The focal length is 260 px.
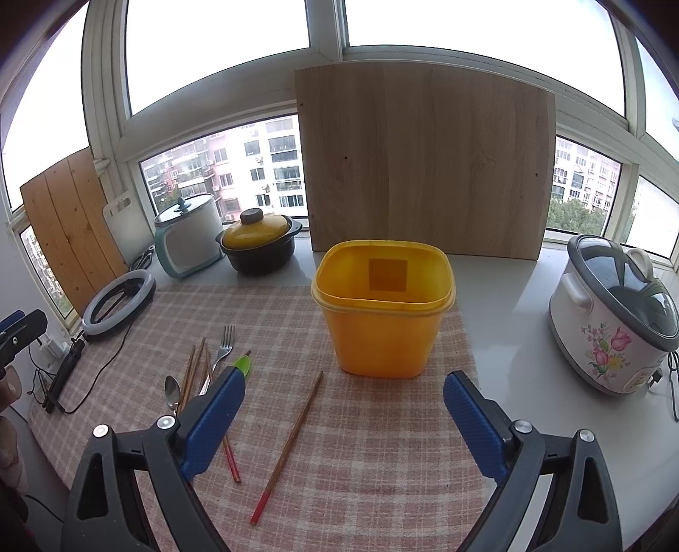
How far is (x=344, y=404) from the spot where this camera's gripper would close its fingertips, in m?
0.202

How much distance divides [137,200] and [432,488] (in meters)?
1.032

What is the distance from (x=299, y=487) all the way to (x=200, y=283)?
48.2 cm

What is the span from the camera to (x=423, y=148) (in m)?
0.431

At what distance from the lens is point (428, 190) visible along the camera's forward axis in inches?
18.82

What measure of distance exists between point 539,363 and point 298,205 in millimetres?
664

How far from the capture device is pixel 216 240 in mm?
532

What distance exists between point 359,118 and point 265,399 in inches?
19.93

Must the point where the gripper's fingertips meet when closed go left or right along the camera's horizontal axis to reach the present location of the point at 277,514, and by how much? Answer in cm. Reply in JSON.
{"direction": "left", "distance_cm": 7.0}

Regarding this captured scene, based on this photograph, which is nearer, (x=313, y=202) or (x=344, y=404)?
(x=344, y=404)

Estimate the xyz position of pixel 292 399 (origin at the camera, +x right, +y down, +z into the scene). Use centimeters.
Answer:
(-6.4, 13.5, 31.5)

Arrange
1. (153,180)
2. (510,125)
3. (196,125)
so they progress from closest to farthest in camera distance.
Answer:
(510,125) < (196,125) < (153,180)

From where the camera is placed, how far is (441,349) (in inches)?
13.99

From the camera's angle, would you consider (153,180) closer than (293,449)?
No

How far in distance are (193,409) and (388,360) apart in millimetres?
244

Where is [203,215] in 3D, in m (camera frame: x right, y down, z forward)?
(-0.325, -0.186, 0.532)

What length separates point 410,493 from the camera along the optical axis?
20.9 cm

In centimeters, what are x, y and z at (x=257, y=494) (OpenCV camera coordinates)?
(-9.4, 22.2, 21.6)

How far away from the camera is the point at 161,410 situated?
0.296m

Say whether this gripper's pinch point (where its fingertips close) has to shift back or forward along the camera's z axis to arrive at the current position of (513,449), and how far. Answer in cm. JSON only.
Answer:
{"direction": "back", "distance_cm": 7.1}

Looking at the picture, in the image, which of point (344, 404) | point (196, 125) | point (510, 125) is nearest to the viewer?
point (344, 404)

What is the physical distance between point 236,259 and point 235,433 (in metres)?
0.343

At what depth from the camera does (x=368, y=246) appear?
1.055 feet

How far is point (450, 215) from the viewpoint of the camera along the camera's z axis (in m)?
0.500

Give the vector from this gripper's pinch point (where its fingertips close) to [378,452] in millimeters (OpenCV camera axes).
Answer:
(40, 139, 124)

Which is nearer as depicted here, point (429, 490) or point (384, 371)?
point (429, 490)

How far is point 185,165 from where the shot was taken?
612 mm
